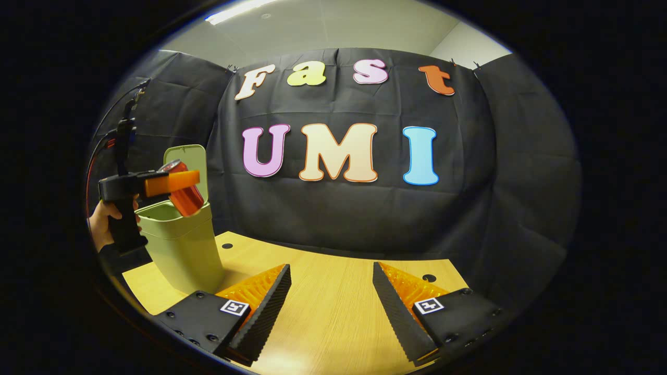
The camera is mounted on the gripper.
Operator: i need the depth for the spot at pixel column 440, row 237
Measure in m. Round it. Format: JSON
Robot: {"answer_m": 0.72}
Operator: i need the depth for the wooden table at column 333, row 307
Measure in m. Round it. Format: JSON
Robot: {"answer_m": 0.38}
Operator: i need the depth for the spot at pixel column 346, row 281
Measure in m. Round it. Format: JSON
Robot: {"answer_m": 0.51}
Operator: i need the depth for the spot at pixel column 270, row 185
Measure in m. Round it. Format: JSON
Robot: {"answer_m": 0.84}
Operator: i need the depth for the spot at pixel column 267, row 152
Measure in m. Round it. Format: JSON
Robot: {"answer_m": 0.81}
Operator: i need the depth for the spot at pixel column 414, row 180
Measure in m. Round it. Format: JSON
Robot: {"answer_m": 0.69}
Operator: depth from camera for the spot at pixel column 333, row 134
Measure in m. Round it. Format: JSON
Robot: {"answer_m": 0.74}
